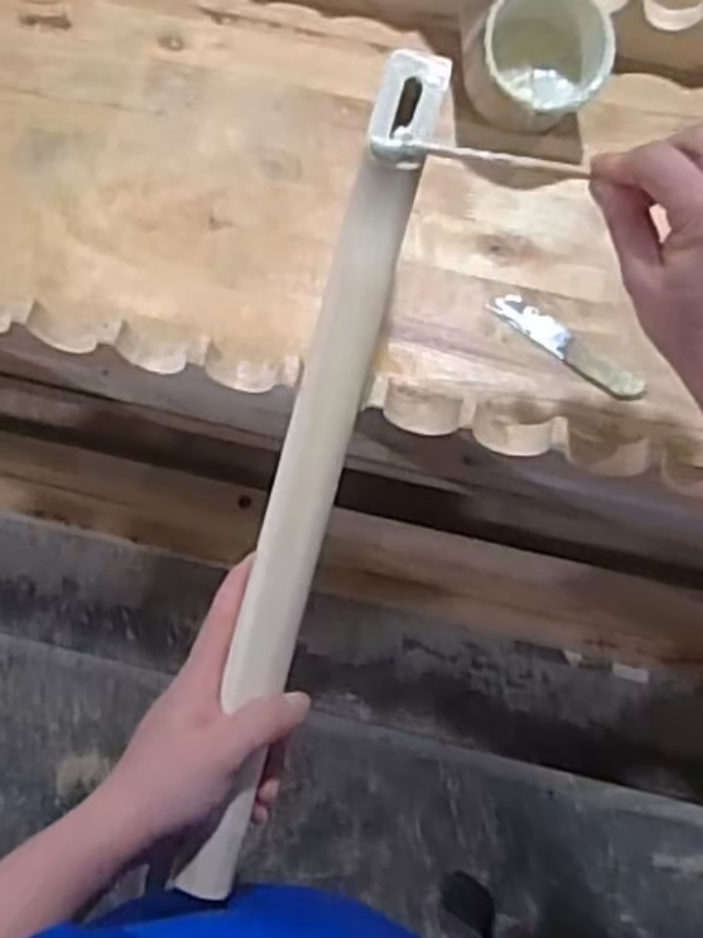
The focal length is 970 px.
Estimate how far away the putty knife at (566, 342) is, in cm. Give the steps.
Opposite edges: (495, 297), (641, 397)
Physical size across the view ≈ 10.7 cm
Size in the image = sqrt((641 - 495)^2 + (397 - 297)^2) = 177 px
Distance = focal length * physical size / size in the image = 970 * 10.7 / 177 = 58.6 cm
